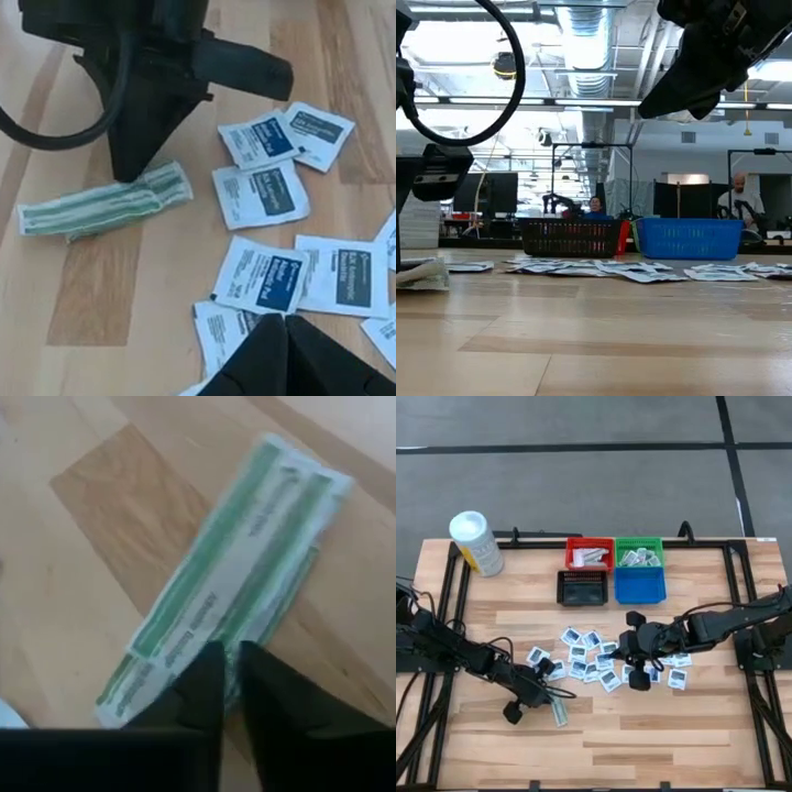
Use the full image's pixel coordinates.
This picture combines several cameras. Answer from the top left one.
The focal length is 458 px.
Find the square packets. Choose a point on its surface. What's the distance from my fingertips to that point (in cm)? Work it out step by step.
Where the fingertips would meet: at (284, 331), depth ≈ 10.9 cm
Square packets: at (332, 274), depth ≈ 27.5 cm
Ahead = object depth - fingertip depth = 27.5 - 10.9 = 16.6 cm
Right of the fingertips ≈ 4.4 cm
Down from the fingertips ≈ -0.6 cm
Total distance = sqrt(ahead^2 + right^2 + down^2) = sqrt(16.6^2 + 4.4^2 + (-0.6)^2) = 17.2 cm
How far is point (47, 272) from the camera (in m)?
0.28
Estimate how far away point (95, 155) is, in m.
0.33
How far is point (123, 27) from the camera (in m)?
0.24
